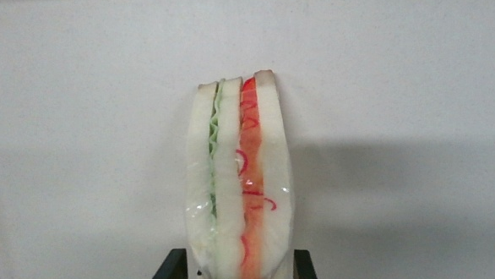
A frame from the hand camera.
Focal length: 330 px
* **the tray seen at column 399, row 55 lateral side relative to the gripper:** right
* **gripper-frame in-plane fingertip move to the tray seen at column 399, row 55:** 9.1 cm to the right, then 10.7 cm up
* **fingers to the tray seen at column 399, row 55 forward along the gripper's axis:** 4.5 cm
